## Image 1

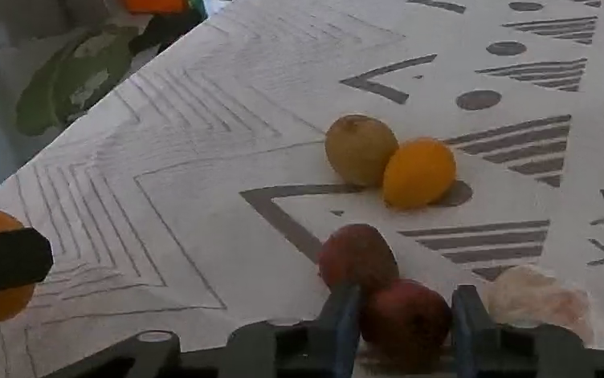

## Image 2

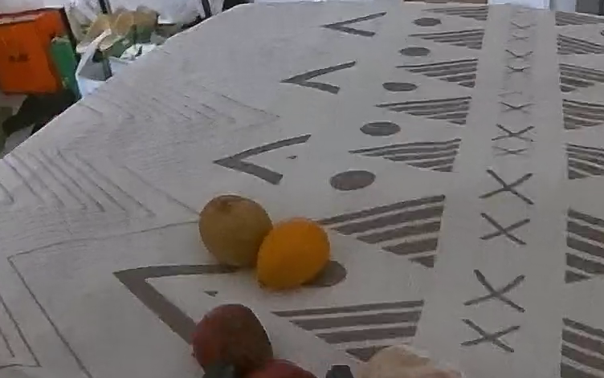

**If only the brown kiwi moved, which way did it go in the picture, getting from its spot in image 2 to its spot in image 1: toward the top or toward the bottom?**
Toward the top

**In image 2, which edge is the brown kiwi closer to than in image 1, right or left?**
Left

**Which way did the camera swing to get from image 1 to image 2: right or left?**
Right

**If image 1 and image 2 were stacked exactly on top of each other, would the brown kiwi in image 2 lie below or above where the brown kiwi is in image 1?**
Below

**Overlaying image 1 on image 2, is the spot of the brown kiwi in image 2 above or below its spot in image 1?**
Below

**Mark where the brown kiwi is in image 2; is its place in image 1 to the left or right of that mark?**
Right

